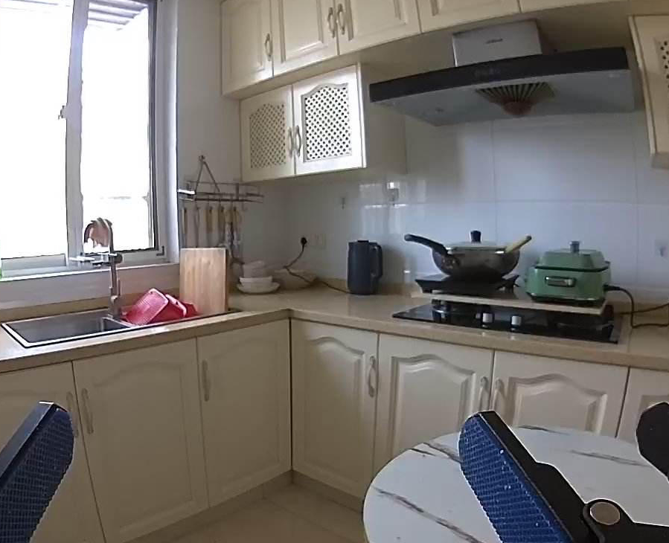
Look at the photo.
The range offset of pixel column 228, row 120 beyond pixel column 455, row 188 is 0.30 meters.
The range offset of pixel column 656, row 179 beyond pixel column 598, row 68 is 0.36 meters.
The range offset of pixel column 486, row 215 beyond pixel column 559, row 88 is 0.59 meters.
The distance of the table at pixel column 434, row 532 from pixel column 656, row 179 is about 1.59 meters.
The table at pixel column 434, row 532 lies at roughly 0.54 meters from the camera.
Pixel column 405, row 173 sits 2.17 meters from the camera.
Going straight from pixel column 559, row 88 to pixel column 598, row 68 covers 0.24 meters.
